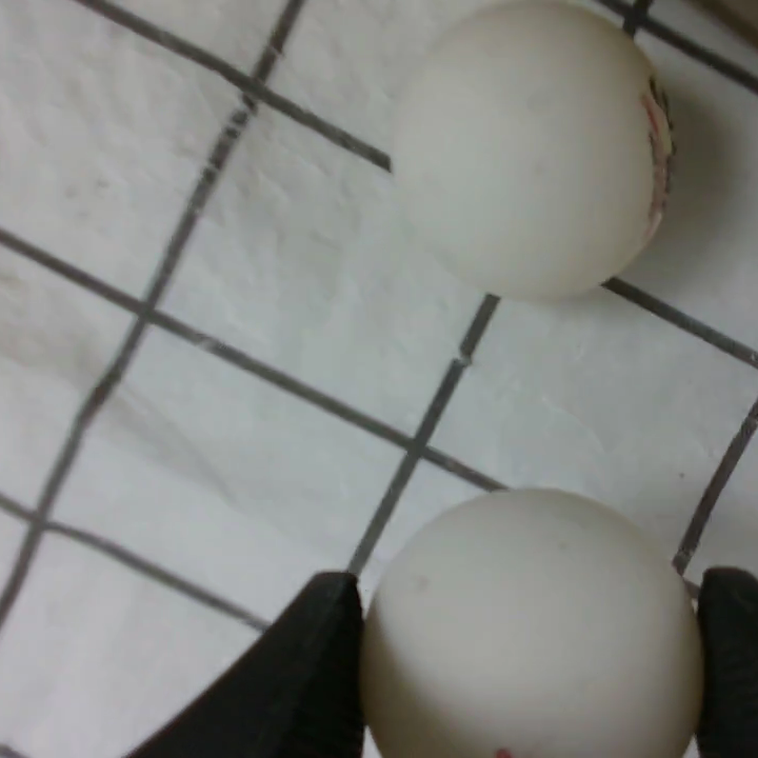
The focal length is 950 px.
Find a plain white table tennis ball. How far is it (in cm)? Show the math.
Pixel: (533, 656)
Opposite edges: (365, 623), (696, 623)
Span in pixels = 696 − 365 = 331 px
True span ≈ 3.7 cm
Distance from the camera = focal length × true span ÷ span in pixels = 950 × 3.7 ÷ 331 = 10.6 cm
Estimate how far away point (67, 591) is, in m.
0.156
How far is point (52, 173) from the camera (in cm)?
15.1
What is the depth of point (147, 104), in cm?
15.1
